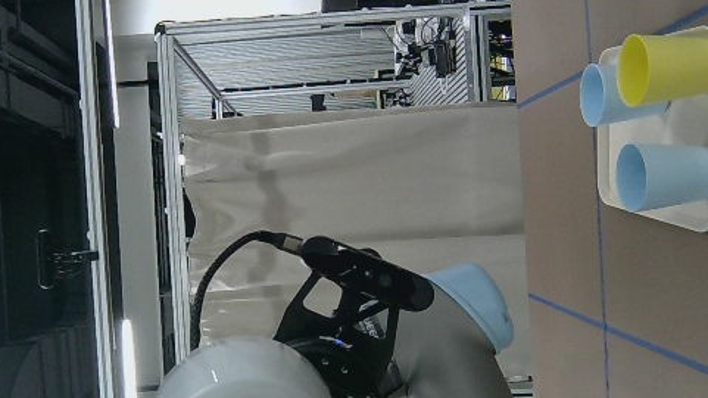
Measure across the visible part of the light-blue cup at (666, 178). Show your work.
Real size ≈ 6.4 cm
Opposite edges: (666, 145), (666, 205)
Apparent size = 205 - 145 = 60 px
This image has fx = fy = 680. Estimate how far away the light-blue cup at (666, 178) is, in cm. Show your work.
Depth = focal length × real size / apparent size = 680 × 6.4 / 60 = 72.5 cm
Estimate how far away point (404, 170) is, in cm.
199.7
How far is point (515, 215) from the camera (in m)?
1.97
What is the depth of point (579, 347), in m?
1.16
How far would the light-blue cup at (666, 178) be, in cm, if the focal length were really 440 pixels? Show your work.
Depth = focal length × real size / apparent size = 440 × 6.4 / 60 = 46.9 cm
